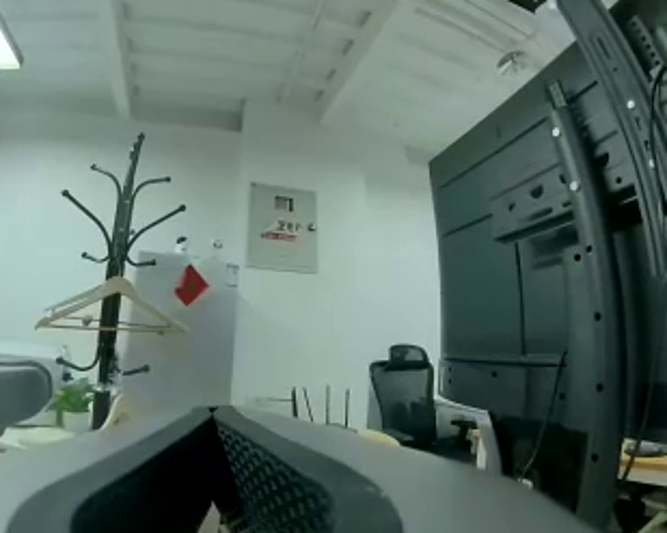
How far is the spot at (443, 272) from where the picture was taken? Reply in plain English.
The spot at (443, 272) has a depth from the camera of 95.3 centimetres.
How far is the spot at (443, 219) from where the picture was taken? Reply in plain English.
The spot at (443, 219) has a depth from the camera of 96.1 centimetres.
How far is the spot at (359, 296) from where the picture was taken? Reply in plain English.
The spot at (359, 296) has a depth from the camera of 226.5 centimetres.
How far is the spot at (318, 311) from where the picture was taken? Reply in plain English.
The spot at (318, 311) has a depth from the camera of 210.3 centimetres.
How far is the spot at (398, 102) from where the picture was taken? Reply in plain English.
The spot at (398, 102) has a depth from the camera of 250.1 centimetres.
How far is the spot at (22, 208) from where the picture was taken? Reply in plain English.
The spot at (22, 208) has a depth from the camera of 149.2 centimetres.
